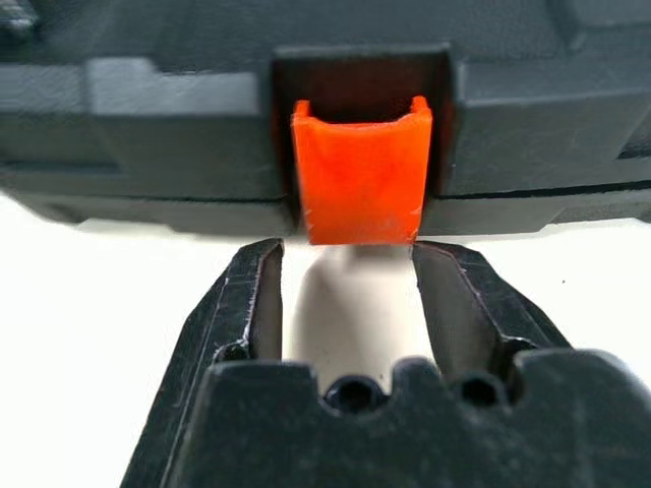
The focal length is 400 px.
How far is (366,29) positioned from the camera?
7.5 cm

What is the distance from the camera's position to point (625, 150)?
0.09 metres

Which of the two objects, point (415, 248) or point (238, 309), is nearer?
point (238, 309)

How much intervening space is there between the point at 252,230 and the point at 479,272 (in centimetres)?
6.4

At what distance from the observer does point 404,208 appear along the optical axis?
89 millimetres

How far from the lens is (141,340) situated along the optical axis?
0.12 meters

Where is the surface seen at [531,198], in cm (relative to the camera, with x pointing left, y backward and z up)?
(-5.0, -9.5, 1.0)

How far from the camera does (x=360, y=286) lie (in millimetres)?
122

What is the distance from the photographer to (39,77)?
0.08 m

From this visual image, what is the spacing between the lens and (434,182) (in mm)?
90

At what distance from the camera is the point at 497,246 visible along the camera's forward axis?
0.12 meters

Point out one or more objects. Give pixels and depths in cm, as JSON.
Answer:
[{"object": "latch", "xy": [360, 177], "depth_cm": 8.2}]

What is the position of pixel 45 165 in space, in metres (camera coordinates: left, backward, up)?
(0.066, -0.095, 0.018)

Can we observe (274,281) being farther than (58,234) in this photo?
No

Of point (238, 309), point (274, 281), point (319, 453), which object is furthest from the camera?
point (274, 281)

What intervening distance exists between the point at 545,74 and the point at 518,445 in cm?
6.1

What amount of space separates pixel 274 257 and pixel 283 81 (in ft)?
0.13

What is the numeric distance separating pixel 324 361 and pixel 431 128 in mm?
68
